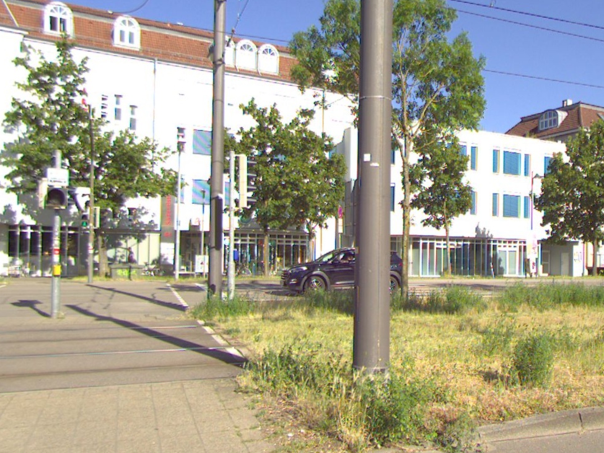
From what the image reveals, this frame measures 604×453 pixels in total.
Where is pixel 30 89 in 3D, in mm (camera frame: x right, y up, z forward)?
(-13885, 6788, 34233)

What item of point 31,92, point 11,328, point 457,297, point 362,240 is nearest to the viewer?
point 362,240

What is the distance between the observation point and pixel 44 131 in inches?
1354

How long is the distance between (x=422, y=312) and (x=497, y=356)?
226 inches

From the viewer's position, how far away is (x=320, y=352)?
714 cm

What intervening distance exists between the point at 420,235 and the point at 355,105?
49.7 meters

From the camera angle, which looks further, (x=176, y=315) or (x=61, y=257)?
(x=61, y=257)

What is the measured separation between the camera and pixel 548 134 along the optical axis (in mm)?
56090

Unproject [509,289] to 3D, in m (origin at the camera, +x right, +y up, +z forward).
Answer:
(5.40, -1.56, 15.25)

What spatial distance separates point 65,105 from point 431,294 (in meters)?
26.7

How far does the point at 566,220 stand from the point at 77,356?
114 ft

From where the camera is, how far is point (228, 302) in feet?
43.1

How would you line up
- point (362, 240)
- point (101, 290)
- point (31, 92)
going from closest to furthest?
point (362, 240)
point (101, 290)
point (31, 92)

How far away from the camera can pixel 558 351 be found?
292 inches

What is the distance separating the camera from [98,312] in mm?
14479

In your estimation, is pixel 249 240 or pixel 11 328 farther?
pixel 249 240

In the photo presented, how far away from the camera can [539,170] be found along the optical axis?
38.9 metres

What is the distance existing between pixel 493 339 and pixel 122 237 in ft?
118

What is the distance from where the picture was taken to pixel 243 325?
10.1 metres

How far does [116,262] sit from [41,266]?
7697mm

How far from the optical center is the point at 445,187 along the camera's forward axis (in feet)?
115

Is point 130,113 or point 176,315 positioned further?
point 130,113

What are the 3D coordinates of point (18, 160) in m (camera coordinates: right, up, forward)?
(-14.65, 3.26, 34.51)
